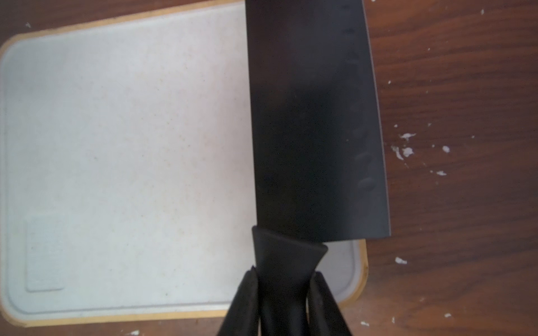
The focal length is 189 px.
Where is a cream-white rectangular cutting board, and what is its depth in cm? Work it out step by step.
Pixel: (131, 145)
Edges: (115, 18), (131, 319)
Size in pixels = sqrt((131 - 115)^2 + (319 - 18)^2) = 301 px
Real size ≈ 21.4 cm
Distance = focal length * real size / size in pixels = 189 * 21.4 / 301 = 13.4 cm
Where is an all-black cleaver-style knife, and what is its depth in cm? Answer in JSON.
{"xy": [314, 116], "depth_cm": 10.3}
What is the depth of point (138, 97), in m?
0.144
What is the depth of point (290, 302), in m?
0.072
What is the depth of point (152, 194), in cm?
13.7
